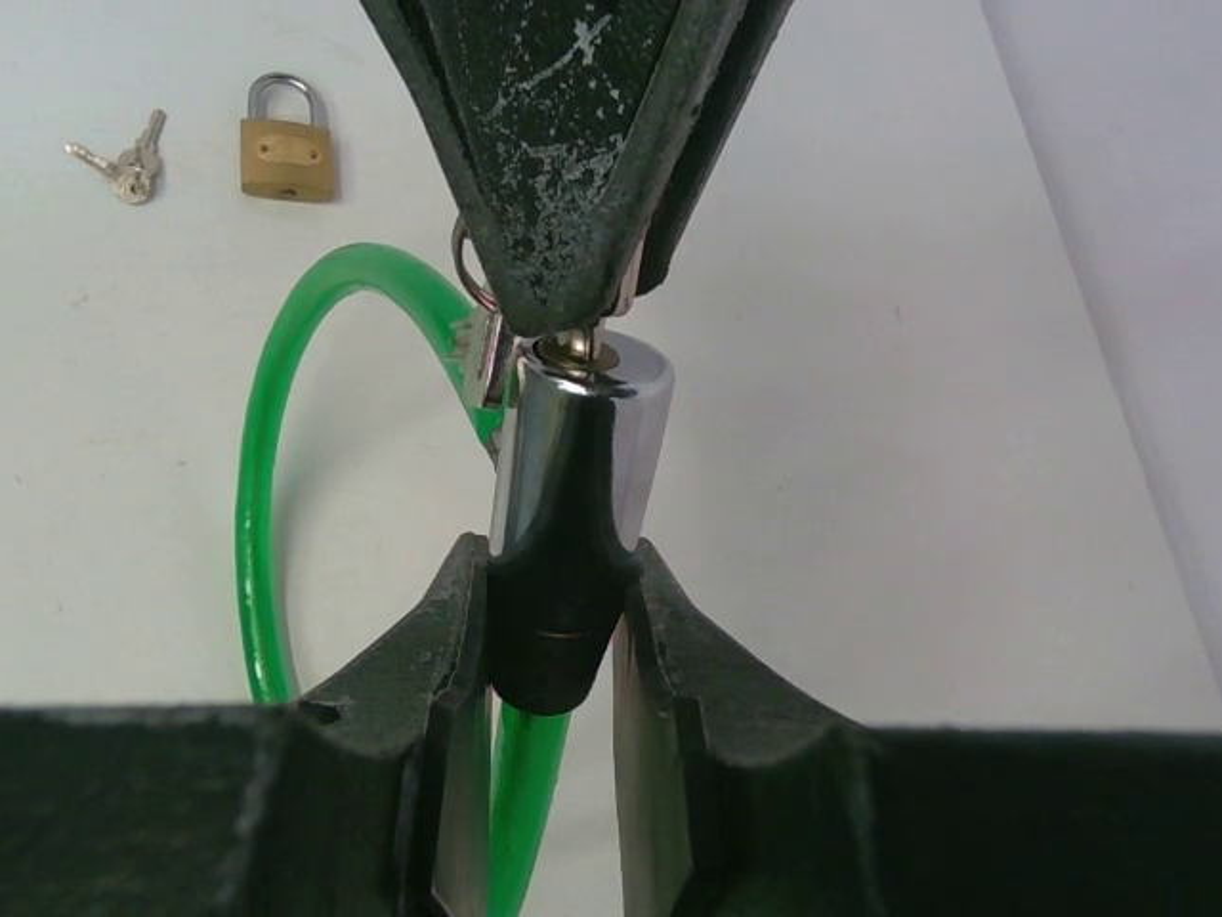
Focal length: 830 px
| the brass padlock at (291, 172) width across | 3.6 cm |
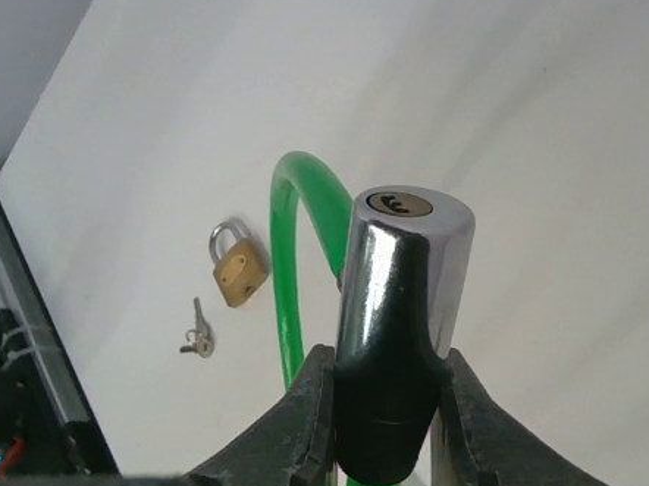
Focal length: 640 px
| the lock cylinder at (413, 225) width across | 2.0 cm |
